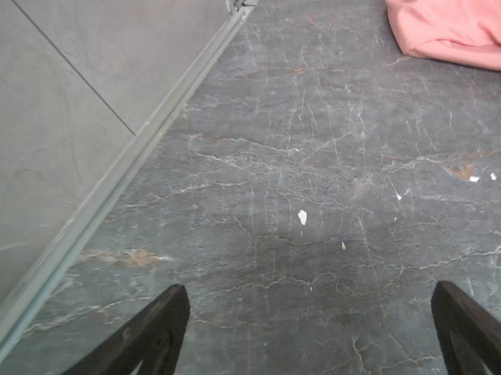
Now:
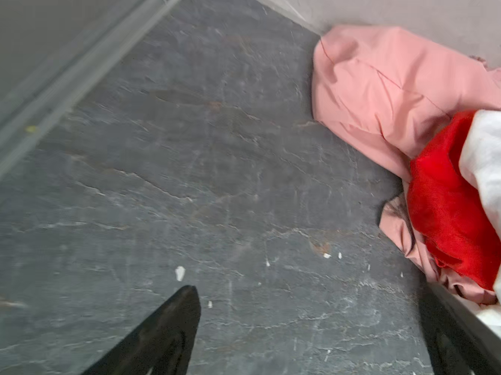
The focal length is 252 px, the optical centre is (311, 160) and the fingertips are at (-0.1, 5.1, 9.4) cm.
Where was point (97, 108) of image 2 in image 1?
[204, 98]
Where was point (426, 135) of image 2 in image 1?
out of view
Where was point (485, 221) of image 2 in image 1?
out of view
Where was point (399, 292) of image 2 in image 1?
out of view
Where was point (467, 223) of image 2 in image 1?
out of view
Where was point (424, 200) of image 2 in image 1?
out of view
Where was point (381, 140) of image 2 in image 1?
[497, 47]
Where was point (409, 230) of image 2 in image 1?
out of view
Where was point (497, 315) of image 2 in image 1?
out of view
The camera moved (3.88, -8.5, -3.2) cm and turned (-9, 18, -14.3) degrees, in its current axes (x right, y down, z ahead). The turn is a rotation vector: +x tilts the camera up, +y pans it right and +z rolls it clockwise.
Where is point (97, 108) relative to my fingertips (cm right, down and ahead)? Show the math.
In image 1: (204, 98)
Lens distortion: small
With the camera's turn undone = (204, 98) rotated by (9, -18, 14.3) degrees = (112, -9)
Shift in y = -9 - 108 = -117 px
Pixels from centre = -9 - 160 = -169 px
Depth = (focal length × move down - pixels from centre × move ahead) / shift = (252 × (-8.5) - (-169) × (-3.2)) / (-117) = (-2142 - 540.8) / (-117) = -2682.8 / (-117) = 22.9 cm
Right of the camera ≈ -19.5 cm
Down from the camera ≈ -4.4 cm
Offset = (right, down, depth) - fingertips = (-19.5, -4.4, 22.9) - (-0.1, 5.1, 9.4) = (-19.4, -9.5, 13.5) cm
If I closed now, would that point be between the fingertips? no
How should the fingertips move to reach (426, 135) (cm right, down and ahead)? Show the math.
In image 1: out of view, so can't triangulate
Depth by eye ≈ 30.4 cm
Right of the camera ≈ 13.9 cm
Down from the camera ≈ -2.8 cm
Offset = (right, down, depth) - fingertips = (13.9, -2.8, 30.4) - (-0.1, 5.1, 9.4) = (14.0, -7.9, 21.0) cm
If I closed now, would that point be between the fingertips? no
